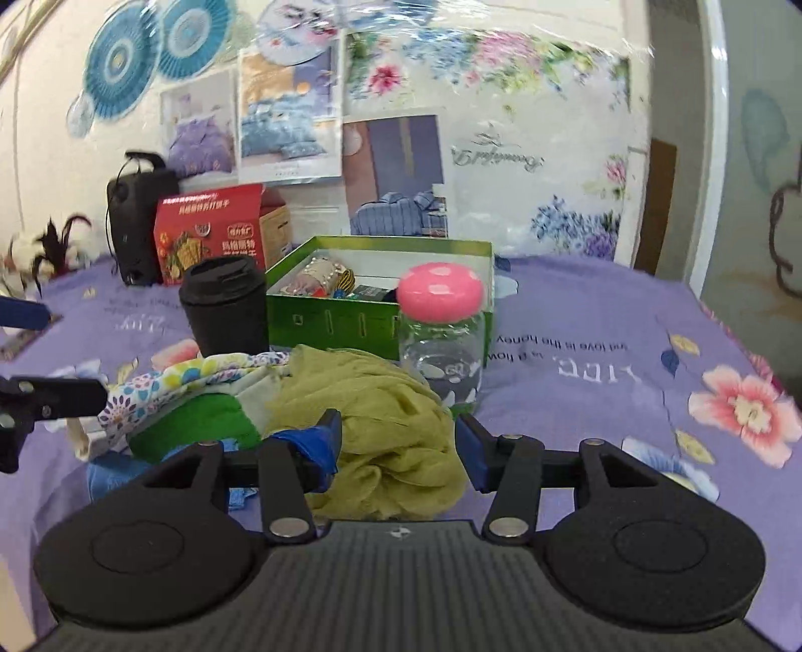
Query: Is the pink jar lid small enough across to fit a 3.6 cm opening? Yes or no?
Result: No
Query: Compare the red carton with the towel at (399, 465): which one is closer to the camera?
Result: The towel
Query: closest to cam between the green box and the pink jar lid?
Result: The pink jar lid
